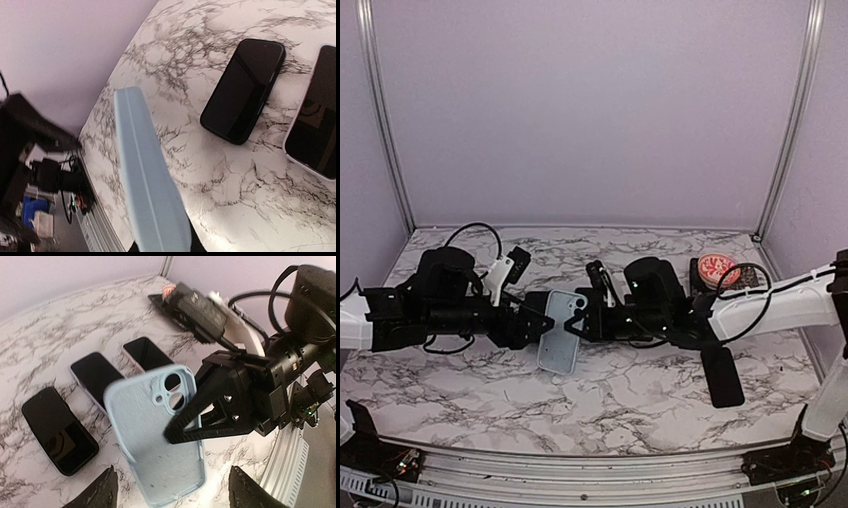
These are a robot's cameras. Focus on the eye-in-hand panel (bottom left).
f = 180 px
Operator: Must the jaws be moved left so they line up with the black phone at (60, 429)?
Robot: Yes
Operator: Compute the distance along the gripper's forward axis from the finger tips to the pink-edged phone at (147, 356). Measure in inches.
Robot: The pink-edged phone at (147, 356) is 11.8 inches ahead.
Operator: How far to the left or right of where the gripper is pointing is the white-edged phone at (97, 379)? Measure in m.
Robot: Roughly 0.136 meters to the left.
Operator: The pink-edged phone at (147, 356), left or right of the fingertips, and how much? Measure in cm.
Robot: Should be 5.3 centimeters to the left.
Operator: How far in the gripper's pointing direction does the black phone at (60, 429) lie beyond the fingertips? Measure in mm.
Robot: Estimated 122 millimeters.
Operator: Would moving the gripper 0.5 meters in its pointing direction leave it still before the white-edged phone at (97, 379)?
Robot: No
